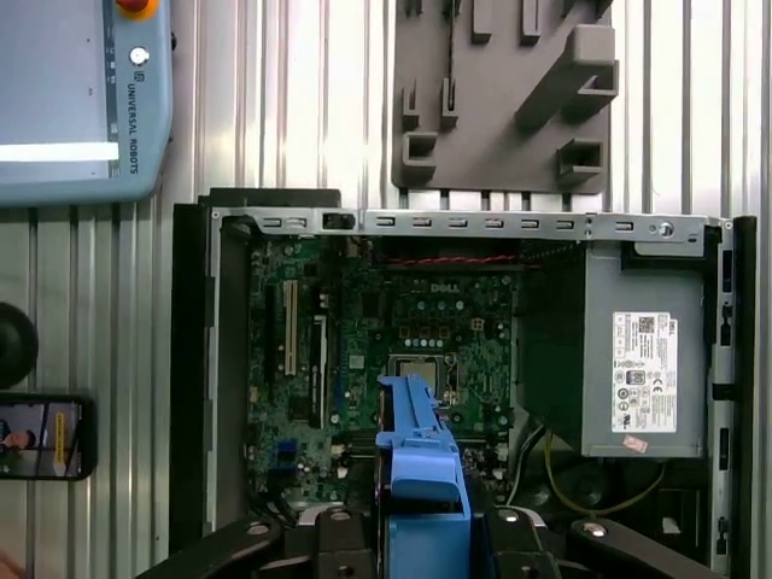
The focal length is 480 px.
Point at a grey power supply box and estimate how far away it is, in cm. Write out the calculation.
Position in the image: (641, 362)
Opposite edges: (612, 243), (612, 456)
Size in pixels = 456 - 243 = 213 px
Physical size ~ 13.8 cm
Distance = focal length * physical size / size in pixels = 480 * 13.8 / 213 = 31.1 cm
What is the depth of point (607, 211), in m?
0.464
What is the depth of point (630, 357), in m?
0.306
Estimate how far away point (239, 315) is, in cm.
38.4
